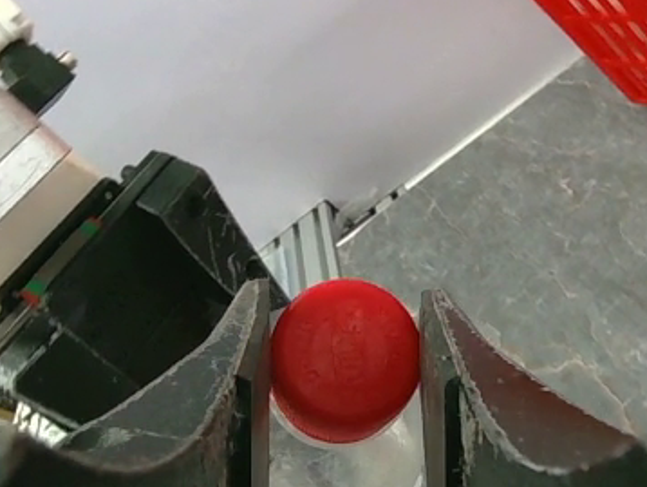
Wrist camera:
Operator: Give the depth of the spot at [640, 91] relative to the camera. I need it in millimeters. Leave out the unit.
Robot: 515
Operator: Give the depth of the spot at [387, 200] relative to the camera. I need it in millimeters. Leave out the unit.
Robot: 749
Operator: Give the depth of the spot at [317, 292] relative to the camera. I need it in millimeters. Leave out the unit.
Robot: 144
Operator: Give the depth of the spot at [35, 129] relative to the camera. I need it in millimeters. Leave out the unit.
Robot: 171
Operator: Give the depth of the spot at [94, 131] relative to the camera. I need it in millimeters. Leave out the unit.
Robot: 715
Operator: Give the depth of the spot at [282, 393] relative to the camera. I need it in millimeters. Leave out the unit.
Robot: 137
